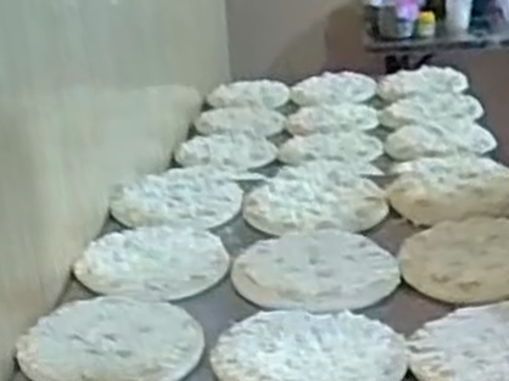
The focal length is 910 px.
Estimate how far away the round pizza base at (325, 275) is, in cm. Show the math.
Opposite edges: (230, 270), (400, 271)
Physical size: about 21.9 cm
Size in the image = sqrt((400 - 230)^2 + (271 - 270)^2) = 170 px
Depth = focal length * physical size / size in the image = 910 * 21.9 / 170 = 117.2 cm
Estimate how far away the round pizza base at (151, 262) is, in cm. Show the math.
Opposite edges: (79, 256), (228, 270)
Physical size: about 20.6 cm
Size in the image = sqrt((228 - 79)^2 + (270 - 256)^2) = 150 px
Depth = focal length * physical size / size in the image = 910 * 20.6 / 150 = 125.0 cm
